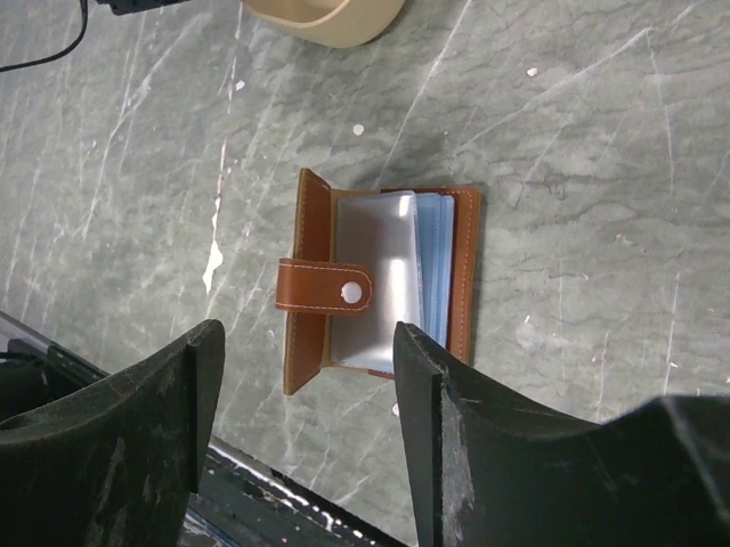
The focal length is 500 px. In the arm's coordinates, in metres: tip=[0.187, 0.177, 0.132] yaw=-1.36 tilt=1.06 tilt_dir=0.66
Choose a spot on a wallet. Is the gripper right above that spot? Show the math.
Wallet: pixel (376, 270)
Spot straight below the gripper: (463, 316)
Gap right in the picture ≈ -0.040 m
Gap up in the picture ≈ 0.023 m
Picture right, in the arm's axes = (cos(yaw), sin(yaw)) = (cos(-1.36), sin(-1.36)) = (0.209, -0.978)
Picture up, in the arm's axes = (-sin(yaw), cos(yaw)) = (0.978, 0.209)
Move = gap right × picture right + gap up × picture up = -0.040 × (0.209, -0.978) + 0.023 × (0.978, 0.209) = (0.014, 0.044) m
New position = tip + move = (0.187, 0.177) + (0.014, 0.044) = (0.201, 0.221) m
Distance to move = √(0.014² + 0.044²) = 0.046 m
Lined up (within 0.02 m)? 0.046 ≥ 0.02, so no
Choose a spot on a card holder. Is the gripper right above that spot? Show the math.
Card holder: pixel (326, 285)
Spot straight below the gripper: (463, 316)
Gap right in the picture ≈ -0.041 m
Gap up in the picture ≈ 0.016 m
Picture right, in the arm's axes = (cos(yaw), sin(yaw)) = (cos(-1.36), sin(-1.36)) = (0.209, -0.978)
Picture up, in the arm's axes = (-sin(yaw), cos(yaw)) = (0.978, 0.209)
Move = gap right × picture right + gap up × picture up = -0.041 × (0.209, -0.978) + 0.016 × (0.978, 0.209) = (0.007, 0.043) m
New position = tip + move = (0.187, 0.177) + (0.007, 0.043) = (0.194, 0.220) m
Distance to move = √(0.007² + 0.043²) = 0.044 m
Lined up (within 0.02 m)? 0.044 ≥ 0.02, so no
